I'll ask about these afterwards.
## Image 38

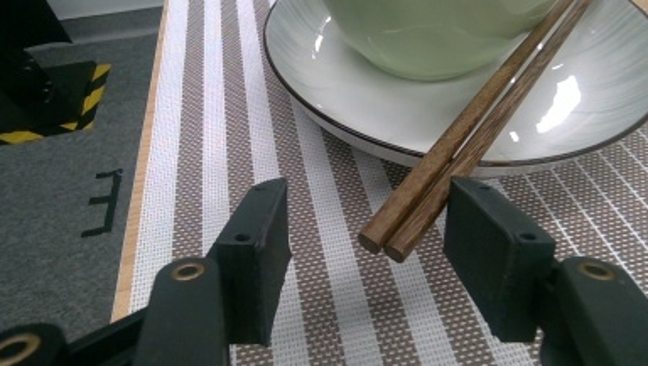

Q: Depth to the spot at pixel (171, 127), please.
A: about 18.4 centimeters
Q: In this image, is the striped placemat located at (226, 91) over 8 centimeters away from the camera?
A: yep
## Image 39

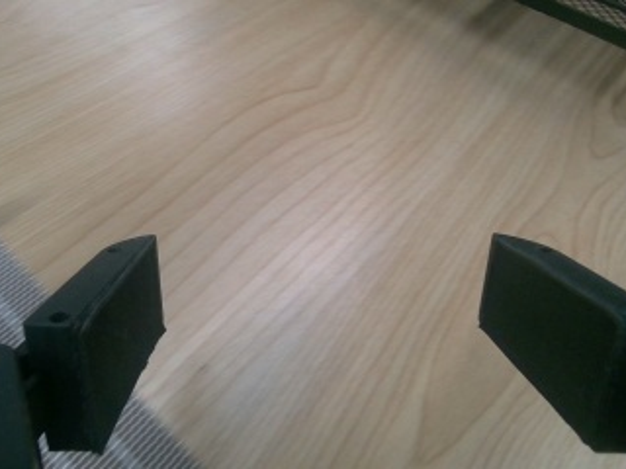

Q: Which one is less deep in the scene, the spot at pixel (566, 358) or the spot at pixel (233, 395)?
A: the spot at pixel (566, 358)
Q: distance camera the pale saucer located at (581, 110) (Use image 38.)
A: about 16.0 centimeters
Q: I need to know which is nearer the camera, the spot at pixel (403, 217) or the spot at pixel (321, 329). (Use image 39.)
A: the spot at pixel (321, 329)
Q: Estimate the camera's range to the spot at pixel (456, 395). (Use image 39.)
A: about 13.8 centimeters
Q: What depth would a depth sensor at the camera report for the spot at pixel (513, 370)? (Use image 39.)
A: about 14.5 centimeters
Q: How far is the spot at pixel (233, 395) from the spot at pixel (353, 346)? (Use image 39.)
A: about 4.1 centimeters
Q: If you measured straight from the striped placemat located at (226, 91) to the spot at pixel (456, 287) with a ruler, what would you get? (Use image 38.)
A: about 15.0 centimeters
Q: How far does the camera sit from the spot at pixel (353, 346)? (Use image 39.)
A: about 14.1 centimeters
